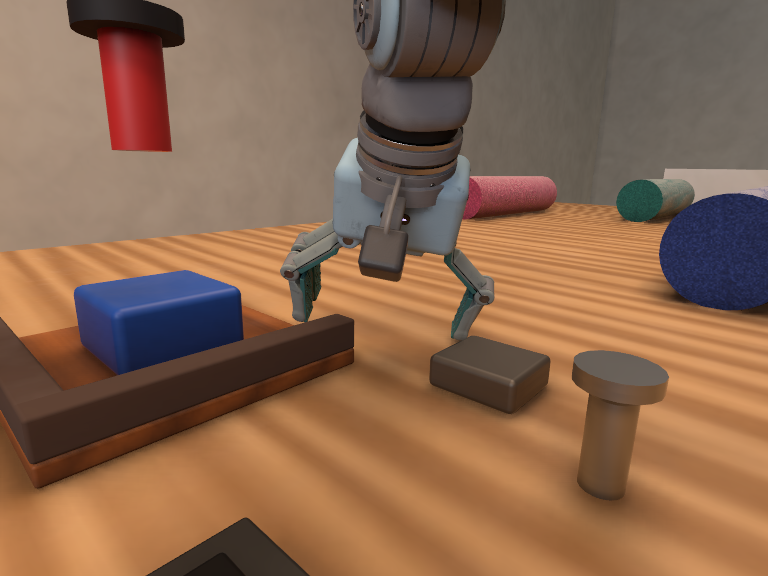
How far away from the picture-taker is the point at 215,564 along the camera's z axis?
0.130 metres

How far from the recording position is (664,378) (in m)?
0.183

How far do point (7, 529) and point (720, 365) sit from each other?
428 millimetres

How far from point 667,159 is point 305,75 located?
5.445 metres

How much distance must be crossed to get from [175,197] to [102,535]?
8.357 ft

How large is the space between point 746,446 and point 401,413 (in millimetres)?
181

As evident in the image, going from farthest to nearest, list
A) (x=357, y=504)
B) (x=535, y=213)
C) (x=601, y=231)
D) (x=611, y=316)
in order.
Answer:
1. (x=535, y=213)
2. (x=601, y=231)
3. (x=611, y=316)
4. (x=357, y=504)

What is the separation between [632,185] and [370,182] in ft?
4.230

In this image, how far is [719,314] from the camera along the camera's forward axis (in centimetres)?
46.6

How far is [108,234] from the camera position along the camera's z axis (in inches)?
88.34

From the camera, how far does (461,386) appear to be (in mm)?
283

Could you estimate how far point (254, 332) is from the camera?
0.357 meters

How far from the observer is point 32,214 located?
2.011 metres

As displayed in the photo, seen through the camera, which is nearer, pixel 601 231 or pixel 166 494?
pixel 166 494

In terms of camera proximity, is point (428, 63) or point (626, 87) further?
point (626, 87)

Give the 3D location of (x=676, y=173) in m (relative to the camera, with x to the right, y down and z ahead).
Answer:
(1.415, -0.554, 2.231)

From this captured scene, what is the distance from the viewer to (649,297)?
0.525 m

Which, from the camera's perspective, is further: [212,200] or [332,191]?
[332,191]

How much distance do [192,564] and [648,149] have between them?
24.537 ft

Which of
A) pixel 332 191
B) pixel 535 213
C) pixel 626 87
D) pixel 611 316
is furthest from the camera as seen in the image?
pixel 626 87

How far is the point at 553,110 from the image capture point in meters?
5.522

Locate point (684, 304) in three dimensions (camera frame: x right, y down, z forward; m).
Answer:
(0.325, 0.018, 0.499)

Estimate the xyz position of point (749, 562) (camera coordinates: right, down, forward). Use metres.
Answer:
(0.134, 0.100, 0.168)
